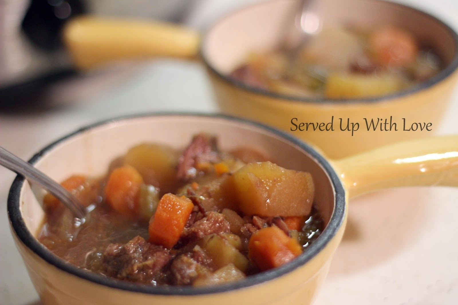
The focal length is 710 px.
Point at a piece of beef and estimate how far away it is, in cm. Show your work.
Position in the image: (134, 260)
Edge pixels: (102, 262), (171, 257)
Size in pixels = √((171 - 102)² + (262 - 257)²) = 69 px
Physical size ≈ 2.6 cm
Distance from the camera = focal length × physical size / size in pixels = 710 × 2.6 / 69 = 26.8 cm
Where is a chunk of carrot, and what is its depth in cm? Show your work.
Position in the image: (169, 220)
Edge pixels: (157, 244), (181, 196)
Size in pixels = √((181 - 157)² + (244 - 196)²) = 54 px
Physical size ≈ 2.1 cm
Distance from the camera = focal length × physical size / size in pixels = 710 × 2.1 / 54 = 27.6 cm
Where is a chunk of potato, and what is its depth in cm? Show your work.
Position in the image: (273, 190)
Edge pixels: (235, 184), (313, 197)
Size in pixels = √((313 - 235)² + (197 - 184)²) = 79 px
Physical size ≈ 3.1 cm
Distance from the camera = focal length × physical size / size in pixels = 710 × 3.1 / 79 = 27.9 cm
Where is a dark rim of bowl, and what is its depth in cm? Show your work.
Position in the image: (179, 291)
Edge pixels: (12, 227), (344, 215)
Size in pixels = √((344 - 12)² + (227 - 215)²) = 332 px
Physical size ≈ 11.7 cm
Distance from the camera = focal length × physical size / size in pixels = 710 × 11.7 / 332 = 25.0 cm
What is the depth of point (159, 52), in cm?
42.9
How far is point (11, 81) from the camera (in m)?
0.404
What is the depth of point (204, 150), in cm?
32.4
